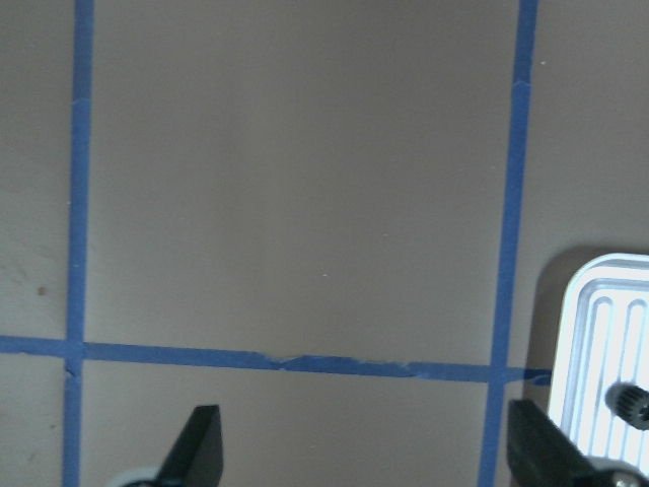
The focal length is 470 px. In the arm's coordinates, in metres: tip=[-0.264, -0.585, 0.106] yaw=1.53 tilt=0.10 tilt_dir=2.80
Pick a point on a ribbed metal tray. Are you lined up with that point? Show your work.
Ribbed metal tray: pixel (602, 345)
Going straight down, the gripper lands at: (342, 341)
Error right in the image: about 0.150 m
Error up in the image: about -0.007 m
Image right, in the arm's axes = (cos(yaw), sin(yaw)) = (cos(1.53), sin(1.53)) = (0.041, 0.999)
Image up, in the arm's axes = (-sin(yaw), cos(yaw)) = (-0.999, 0.041)
Move = error right * image right + error up * image up = 0.150 * (0.041, 0.999) + (-0.007) * (-0.999, 0.041) = (0.013, 0.150) m
New position = tip + move = (-0.264, -0.585) + (0.013, 0.150) = (-0.251, -0.435) m
Length of the move = sqrt(0.013^2 + 0.150^2) = 0.151 m
Lined up (within 0.02 m)? 0.151 >= 0.02, so no
